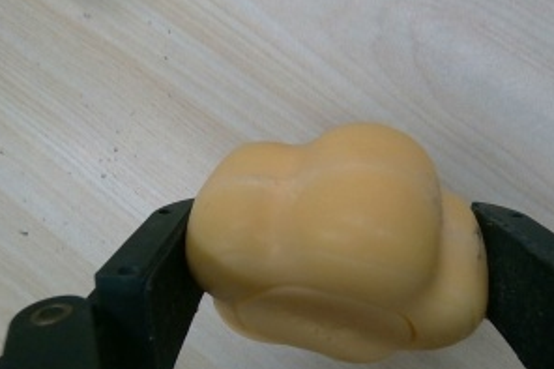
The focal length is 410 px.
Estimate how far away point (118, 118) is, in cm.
16.8
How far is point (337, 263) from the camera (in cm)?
6.8
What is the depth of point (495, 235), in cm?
8.5
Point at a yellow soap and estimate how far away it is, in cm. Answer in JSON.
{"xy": [335, 257], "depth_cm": 6.8}
